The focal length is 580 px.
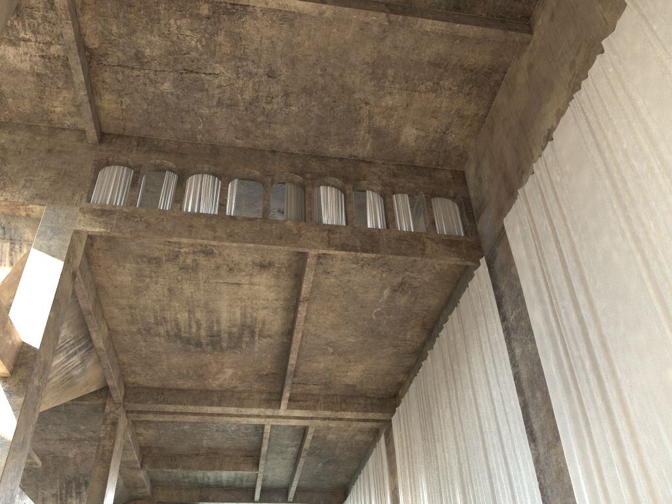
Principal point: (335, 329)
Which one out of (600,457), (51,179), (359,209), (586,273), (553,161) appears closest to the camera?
(600,457)

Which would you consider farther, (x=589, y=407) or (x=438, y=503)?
(x=438, y=503)

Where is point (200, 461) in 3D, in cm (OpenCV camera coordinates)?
(-506, 491, 2152)

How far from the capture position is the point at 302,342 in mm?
15212

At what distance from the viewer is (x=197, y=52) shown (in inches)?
423

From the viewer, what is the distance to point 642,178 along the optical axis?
22.8 ft

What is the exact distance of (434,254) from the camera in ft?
38.5

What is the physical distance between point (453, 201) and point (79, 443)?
46.5 ft

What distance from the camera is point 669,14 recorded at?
6623 mm

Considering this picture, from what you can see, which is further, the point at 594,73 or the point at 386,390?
the point at 386,390

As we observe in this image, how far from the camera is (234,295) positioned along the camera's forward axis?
13.4 m

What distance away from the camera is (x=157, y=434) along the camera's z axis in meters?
19.8

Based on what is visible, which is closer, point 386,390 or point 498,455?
point 498,455

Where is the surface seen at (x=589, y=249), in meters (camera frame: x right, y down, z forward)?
(3.46, -1.10, 7.87)

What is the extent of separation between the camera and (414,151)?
12.8m

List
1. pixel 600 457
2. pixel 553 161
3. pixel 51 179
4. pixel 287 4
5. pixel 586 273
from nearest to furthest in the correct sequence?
pixel 600 457 → pixel 586 273 → pixel 553 161 → pixel 287 4 → pixel 51 179

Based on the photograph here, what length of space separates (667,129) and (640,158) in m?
0.47

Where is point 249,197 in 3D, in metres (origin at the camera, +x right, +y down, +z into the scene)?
(-2.50, -3.82, 16.57)

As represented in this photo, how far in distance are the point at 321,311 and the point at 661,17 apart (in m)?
8.99

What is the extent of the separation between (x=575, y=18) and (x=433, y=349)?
299 inches

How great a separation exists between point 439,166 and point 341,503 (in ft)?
54.9

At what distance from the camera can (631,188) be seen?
23.4ft

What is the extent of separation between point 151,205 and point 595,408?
44.2 ft
